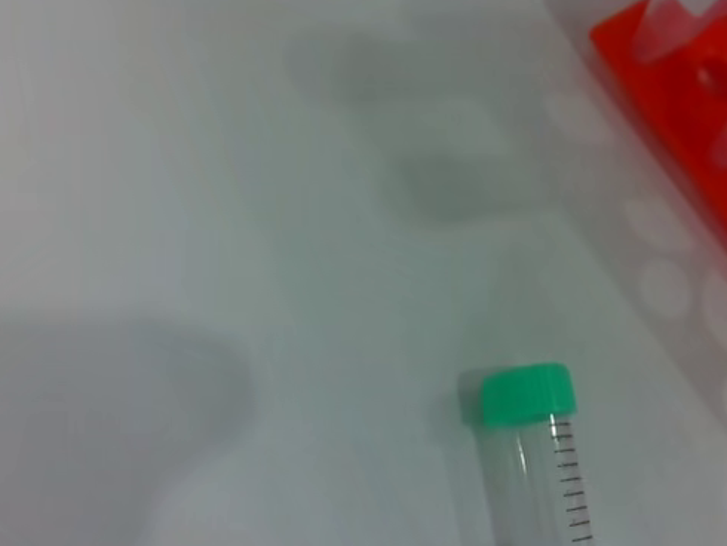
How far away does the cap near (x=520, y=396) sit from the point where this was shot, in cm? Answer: 18.8 cm
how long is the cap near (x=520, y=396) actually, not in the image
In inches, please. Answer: 0.8 in
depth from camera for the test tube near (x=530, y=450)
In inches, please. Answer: 7.7 in
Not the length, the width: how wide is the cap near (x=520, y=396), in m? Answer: 0.012 m
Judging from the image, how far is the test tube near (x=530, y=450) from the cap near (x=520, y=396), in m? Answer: 0.015 m
